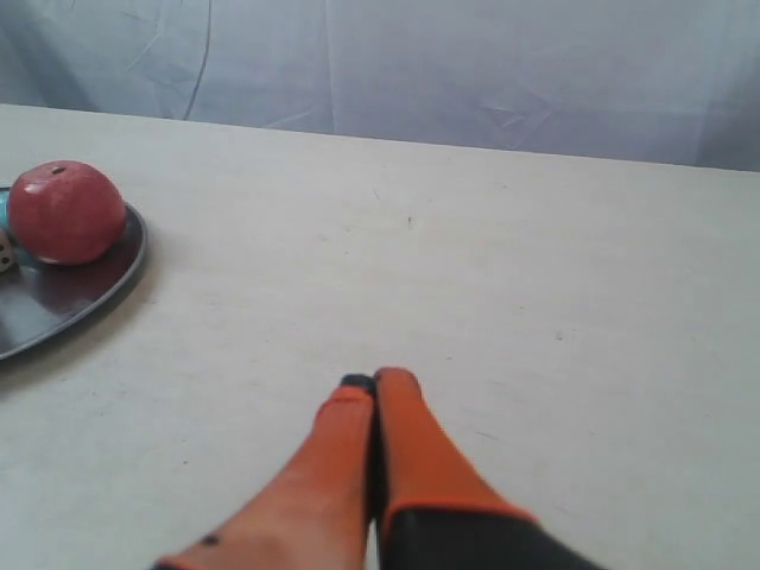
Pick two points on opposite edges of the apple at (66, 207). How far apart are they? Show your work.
Physical span ≈ 8.0 cm
Edge pixels: (66, 160), (66, 264)
Span in the image = 264 - 160 = 104 px
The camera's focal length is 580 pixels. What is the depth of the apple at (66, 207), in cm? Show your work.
Distance from the camera = focal length * physical span / span in the image = 580 * 8.0 / 104 = 44.6 cm
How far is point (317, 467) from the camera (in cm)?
8.1
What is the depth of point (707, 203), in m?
0.558
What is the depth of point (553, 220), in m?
0.534
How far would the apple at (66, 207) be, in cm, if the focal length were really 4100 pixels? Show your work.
Distance from the camera = focal length * physical span / span in the image = 4100 * 8.0 / 104 = 315.4 cm
